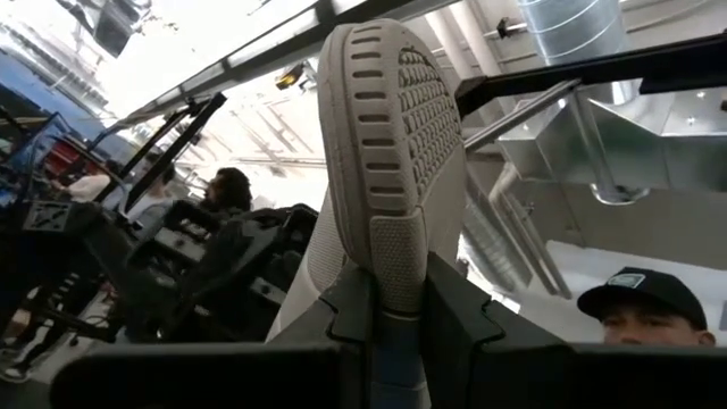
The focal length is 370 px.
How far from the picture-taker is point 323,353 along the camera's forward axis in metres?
0.035

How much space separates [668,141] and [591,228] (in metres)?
1.867

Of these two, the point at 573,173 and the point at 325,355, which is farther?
the point at 573,173

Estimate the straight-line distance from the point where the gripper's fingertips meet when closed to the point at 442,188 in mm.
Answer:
28

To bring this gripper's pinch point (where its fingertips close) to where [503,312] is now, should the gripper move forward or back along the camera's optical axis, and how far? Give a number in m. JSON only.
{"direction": "back", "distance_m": 0.041}

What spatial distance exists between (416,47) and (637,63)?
63.0 centimetres

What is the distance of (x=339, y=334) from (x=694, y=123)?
2.063 metres

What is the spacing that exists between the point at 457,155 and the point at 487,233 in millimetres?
3922

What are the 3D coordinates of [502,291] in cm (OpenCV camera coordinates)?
(157.9, 96.7, 423.8)

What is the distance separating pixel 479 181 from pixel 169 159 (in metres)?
2.849

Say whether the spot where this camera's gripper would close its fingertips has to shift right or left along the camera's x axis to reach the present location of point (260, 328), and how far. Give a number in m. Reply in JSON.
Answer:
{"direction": "left", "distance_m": 0.088}

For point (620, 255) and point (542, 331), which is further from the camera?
point (620, 255)

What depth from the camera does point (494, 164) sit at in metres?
3.405

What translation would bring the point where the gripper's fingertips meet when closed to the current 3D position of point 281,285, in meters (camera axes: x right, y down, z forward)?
(-0.074, 0.040, 0.168)

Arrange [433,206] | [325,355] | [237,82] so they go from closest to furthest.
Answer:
[325,355], [433,206], [237,82]

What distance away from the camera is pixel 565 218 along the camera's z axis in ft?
11.080

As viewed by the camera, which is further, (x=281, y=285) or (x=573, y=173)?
(x=573, y=173)

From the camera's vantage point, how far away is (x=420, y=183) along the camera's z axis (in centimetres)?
9.0

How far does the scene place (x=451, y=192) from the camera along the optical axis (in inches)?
4.49

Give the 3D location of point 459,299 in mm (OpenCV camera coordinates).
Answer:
(19, 19, 74)

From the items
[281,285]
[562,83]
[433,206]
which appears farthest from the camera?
[562,83]

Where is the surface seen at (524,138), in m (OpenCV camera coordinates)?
(0.927, -0.408, 2.148)

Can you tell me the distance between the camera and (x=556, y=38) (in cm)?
144.0

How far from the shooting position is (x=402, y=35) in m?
0.096

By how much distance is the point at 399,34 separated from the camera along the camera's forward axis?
0.312ft

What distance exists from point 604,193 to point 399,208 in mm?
2448

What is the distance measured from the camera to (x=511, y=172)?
2.718 meters
